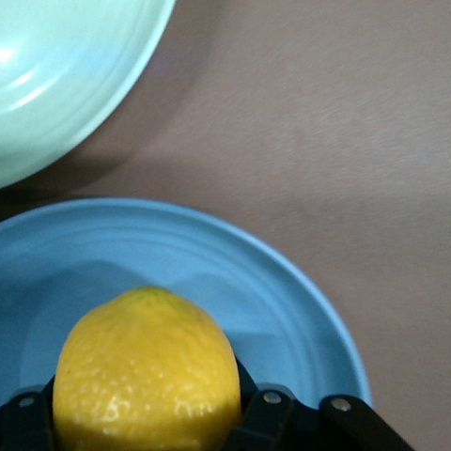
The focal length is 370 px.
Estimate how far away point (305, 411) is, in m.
0.110
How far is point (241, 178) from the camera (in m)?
0.157
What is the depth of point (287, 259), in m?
0.152
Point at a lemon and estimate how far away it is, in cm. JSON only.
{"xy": [148, 378], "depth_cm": 10.6}
